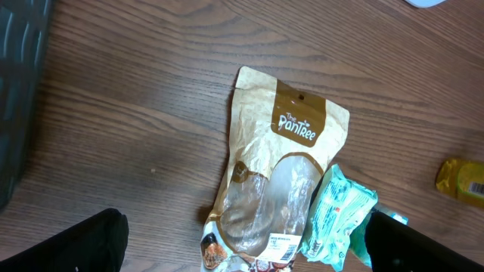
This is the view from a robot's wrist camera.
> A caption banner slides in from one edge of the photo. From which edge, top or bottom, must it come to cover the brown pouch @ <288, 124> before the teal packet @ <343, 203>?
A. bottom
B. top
B.
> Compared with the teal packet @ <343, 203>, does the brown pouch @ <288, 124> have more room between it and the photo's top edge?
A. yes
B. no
B.
